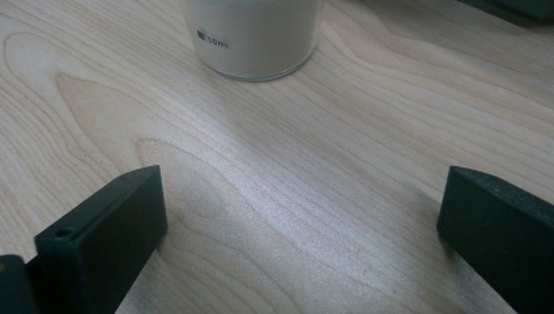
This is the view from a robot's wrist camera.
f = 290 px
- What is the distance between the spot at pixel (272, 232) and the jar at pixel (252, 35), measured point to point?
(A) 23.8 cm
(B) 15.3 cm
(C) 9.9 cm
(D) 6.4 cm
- D
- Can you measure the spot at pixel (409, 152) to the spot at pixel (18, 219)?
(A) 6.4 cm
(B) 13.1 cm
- B
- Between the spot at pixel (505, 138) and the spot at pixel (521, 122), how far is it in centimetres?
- 1.1 cm.
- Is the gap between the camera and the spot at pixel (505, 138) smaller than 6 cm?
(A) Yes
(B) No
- B
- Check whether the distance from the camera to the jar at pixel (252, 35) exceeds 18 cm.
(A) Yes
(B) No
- B
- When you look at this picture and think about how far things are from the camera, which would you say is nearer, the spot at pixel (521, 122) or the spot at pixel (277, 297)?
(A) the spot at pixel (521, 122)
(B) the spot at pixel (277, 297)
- B
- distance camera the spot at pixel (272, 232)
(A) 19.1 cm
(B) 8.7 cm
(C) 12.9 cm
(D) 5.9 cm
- B
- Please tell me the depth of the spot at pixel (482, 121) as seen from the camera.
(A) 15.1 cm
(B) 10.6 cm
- B
